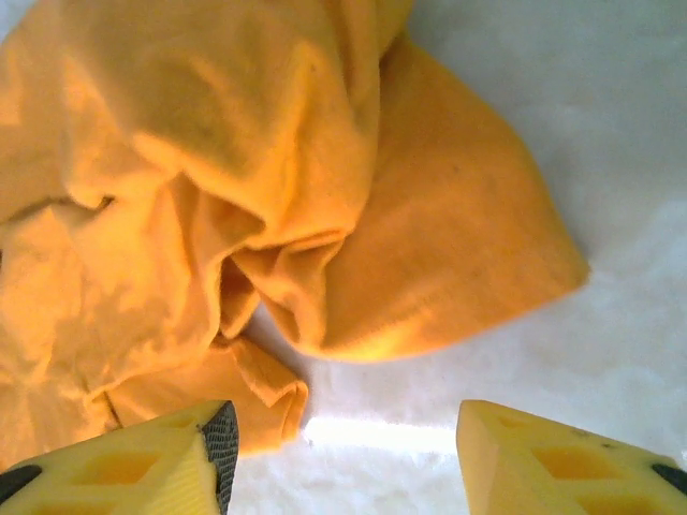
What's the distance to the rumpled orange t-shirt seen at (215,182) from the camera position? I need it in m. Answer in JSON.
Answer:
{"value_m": 0.113}
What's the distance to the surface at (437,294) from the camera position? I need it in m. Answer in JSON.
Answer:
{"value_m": 0.154}
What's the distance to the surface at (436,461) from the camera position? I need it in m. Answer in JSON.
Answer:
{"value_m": 0.186}
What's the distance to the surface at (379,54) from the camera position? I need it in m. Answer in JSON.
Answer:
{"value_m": 0.148}
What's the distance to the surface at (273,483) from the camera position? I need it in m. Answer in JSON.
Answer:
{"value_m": 0.224}
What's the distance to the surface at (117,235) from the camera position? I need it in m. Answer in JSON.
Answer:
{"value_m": 0.178}
